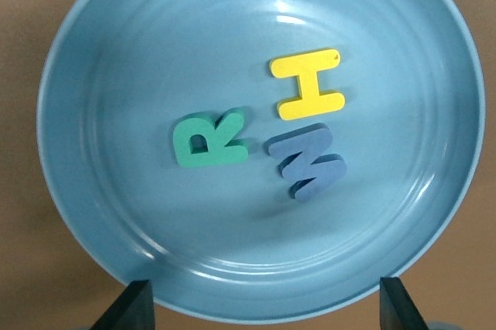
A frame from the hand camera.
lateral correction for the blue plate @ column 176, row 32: Left: 39mm.
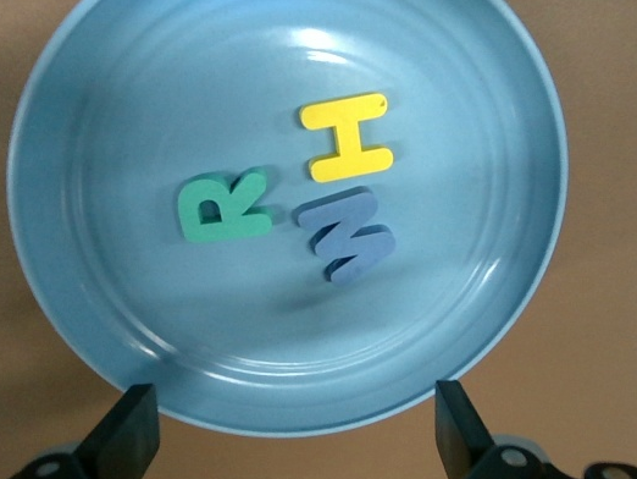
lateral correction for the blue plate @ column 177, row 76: Left: 41mm.
